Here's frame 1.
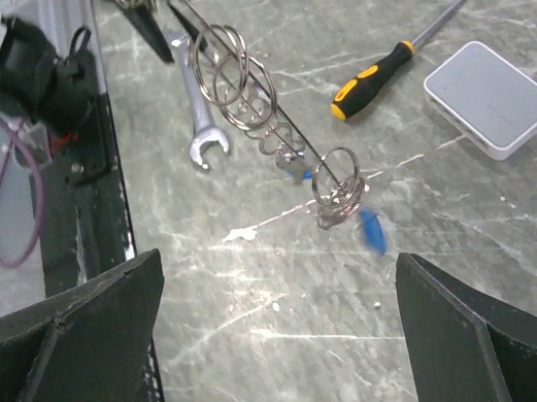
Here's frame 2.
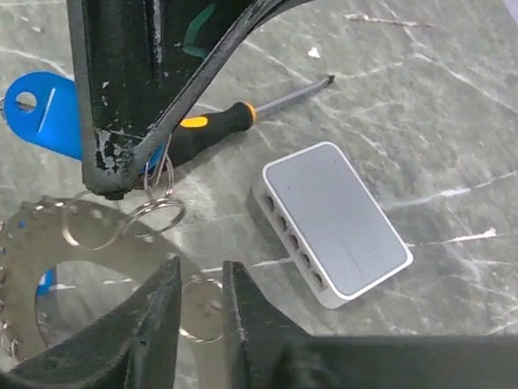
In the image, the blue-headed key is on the left.
